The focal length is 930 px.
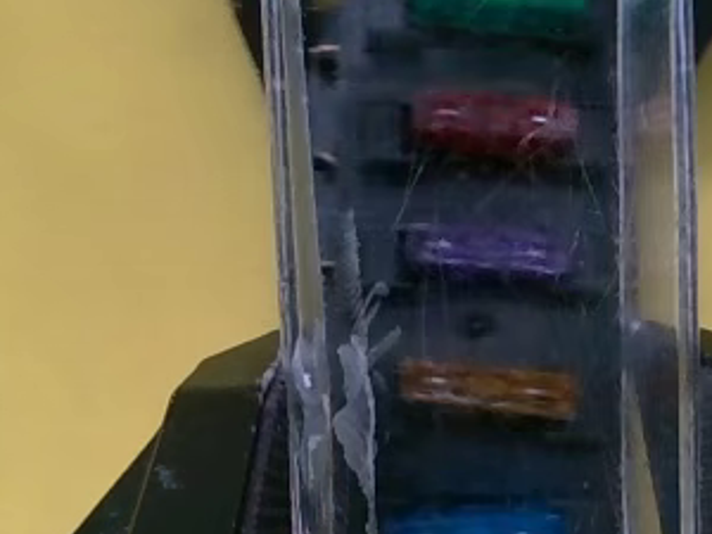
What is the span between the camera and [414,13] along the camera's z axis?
9.8cm

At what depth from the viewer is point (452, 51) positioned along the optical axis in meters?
0.098

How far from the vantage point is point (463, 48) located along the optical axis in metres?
0.098

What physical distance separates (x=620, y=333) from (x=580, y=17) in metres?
0.033

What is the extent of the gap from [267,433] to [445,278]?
0.031 metres

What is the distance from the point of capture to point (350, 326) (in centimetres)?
9.8

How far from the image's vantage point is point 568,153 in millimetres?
97

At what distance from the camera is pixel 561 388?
97 millimetres

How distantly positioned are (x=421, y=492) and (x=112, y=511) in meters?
0.039

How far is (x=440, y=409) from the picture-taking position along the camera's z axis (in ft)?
0.322

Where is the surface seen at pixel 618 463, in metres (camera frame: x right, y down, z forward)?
(0.027, 0.021, 0.097)

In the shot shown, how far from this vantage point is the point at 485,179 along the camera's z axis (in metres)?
0.098

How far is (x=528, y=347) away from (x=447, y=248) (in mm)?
13

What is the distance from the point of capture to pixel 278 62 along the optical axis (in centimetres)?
9.6

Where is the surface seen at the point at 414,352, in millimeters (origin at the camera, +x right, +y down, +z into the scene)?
(6, 9, 98)

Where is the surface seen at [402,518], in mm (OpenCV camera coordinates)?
(5, 26, 98)
